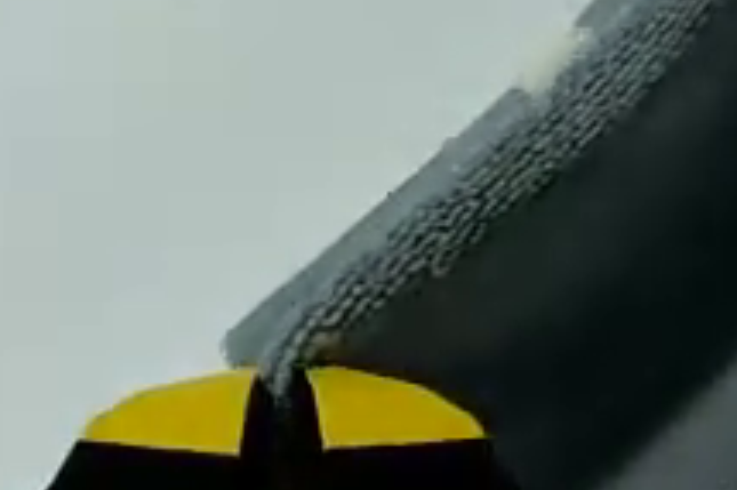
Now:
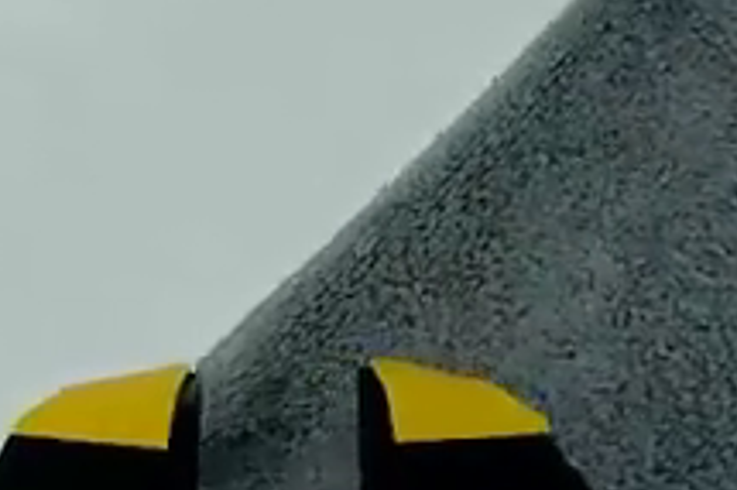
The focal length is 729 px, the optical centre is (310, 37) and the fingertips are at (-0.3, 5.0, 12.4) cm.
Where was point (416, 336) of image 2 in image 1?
[384, 345]
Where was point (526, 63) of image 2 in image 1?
[493, 117]
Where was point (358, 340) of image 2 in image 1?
[331, 349]
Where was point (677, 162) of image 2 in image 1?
[617, 206]
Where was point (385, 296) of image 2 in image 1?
[362, 310]
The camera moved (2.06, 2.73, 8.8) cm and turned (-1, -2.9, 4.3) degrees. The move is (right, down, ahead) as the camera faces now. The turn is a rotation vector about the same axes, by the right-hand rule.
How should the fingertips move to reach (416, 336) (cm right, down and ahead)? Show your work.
Match in image 1: (384, 345)
Lens distortion: too large to triangulate
Estimated depth ≈ 14.9 cm
Right of the camera ≈ 2.3 cm
Down from the camera ≈ 6.6 cm
Offset = (right, down, depth) − fingertips = (2.3, 6.6, 14.9) − (-0.3, 5.0, 12.4) = (2.6, 1.6, 2.5) cm
Between the fingers? no
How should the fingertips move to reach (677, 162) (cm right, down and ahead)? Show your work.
Match in image 1: (617, 206)
Lens distortion: too large to triangulate
Estimated depth ≈ 14.8 cm
Right of the camera ≈ 8.3 cm
Down from the camera ≈ 2.8 cm
Offset = (right, down, depth) − fingertips = (8.3, 2.8, 14.8) − (-0.3, 5.0, 12.4) = (8.6, -2.2, 2.4) cm
Between the fingers? no
